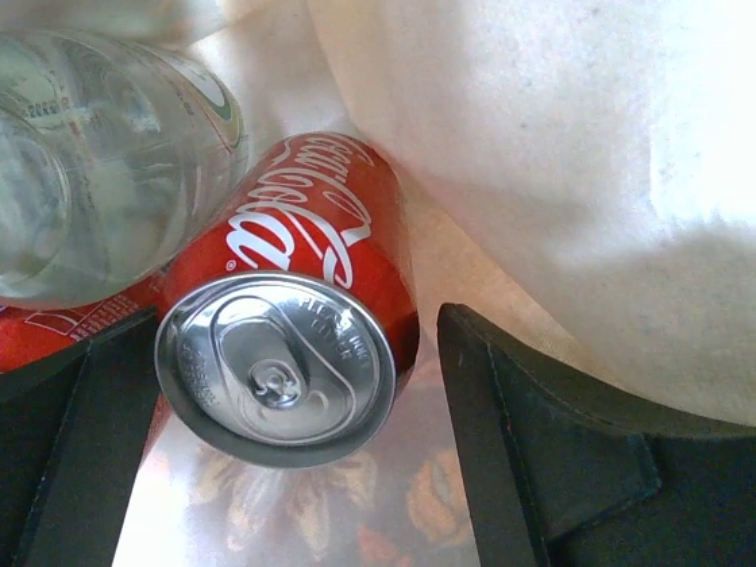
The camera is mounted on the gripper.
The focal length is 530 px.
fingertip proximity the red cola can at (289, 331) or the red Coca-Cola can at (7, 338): red cola can
